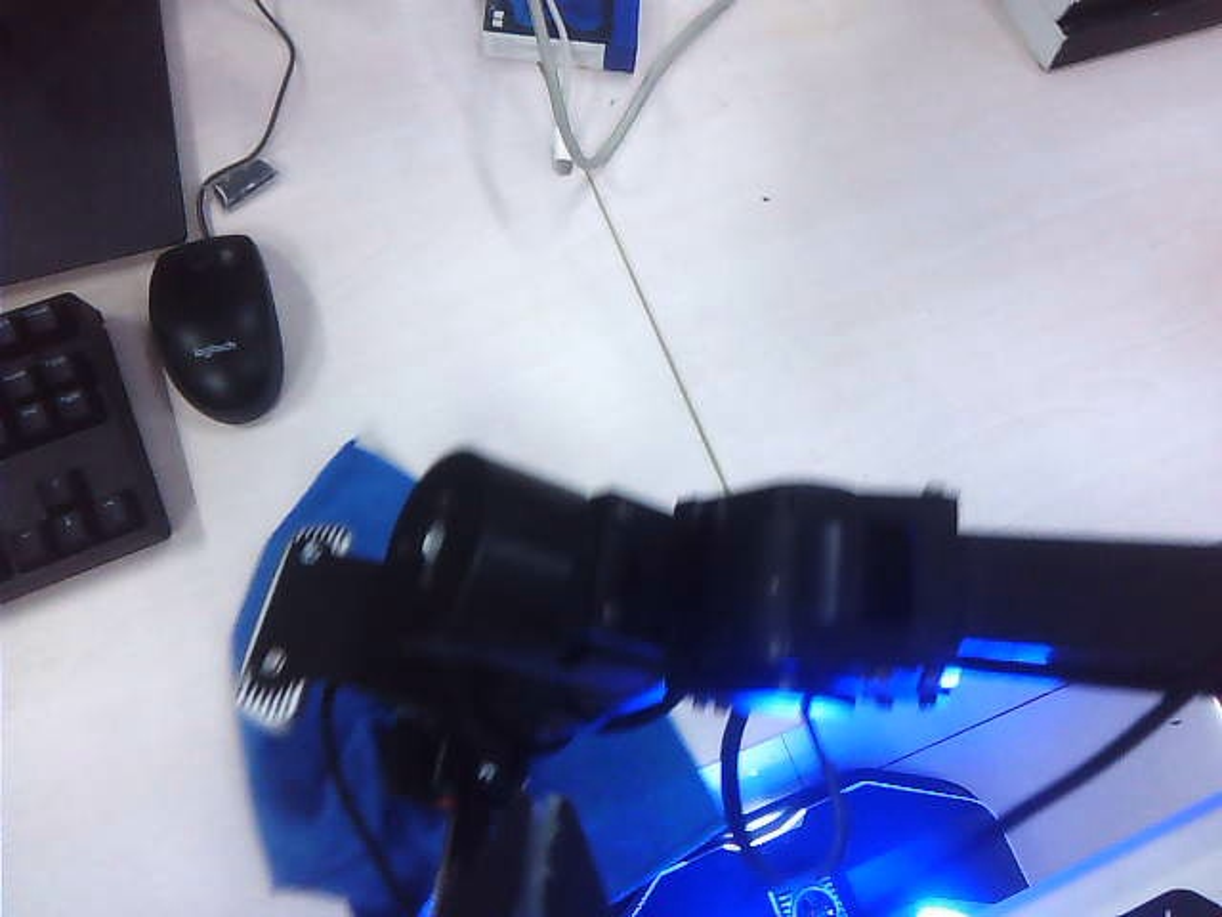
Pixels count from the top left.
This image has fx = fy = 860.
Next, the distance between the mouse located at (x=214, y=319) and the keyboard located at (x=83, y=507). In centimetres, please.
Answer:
Best guess: 11.2 centimetres.
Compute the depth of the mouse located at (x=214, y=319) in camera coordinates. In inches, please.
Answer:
Its depth is about 17.8 inches.
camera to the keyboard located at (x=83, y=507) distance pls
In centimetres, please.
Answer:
The camera is 42.4 centimetres from the keyboard located at (x=83, y=507).
